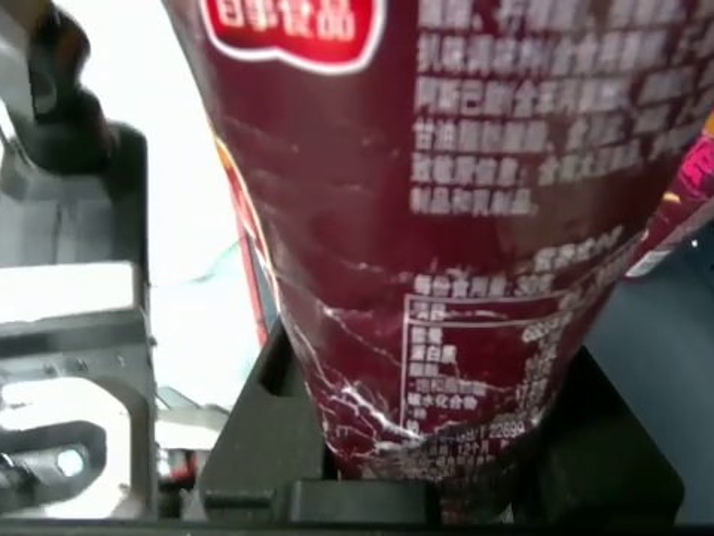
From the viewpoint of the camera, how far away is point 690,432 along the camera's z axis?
316 mm

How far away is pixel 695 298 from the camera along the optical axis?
0.378 m

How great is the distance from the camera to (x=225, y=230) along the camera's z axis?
142.8 cm

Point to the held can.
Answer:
[460, 222]

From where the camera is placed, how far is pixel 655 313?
0.366 metres

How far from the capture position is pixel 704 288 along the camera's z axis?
15.13 inches

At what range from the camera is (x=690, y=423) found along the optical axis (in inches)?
12.59

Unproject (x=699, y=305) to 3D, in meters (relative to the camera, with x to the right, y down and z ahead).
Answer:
(0.269, 0.030, 0.375)

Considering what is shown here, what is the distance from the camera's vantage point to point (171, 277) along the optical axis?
135.4 centimetres

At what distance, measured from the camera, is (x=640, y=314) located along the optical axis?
36.4 cm
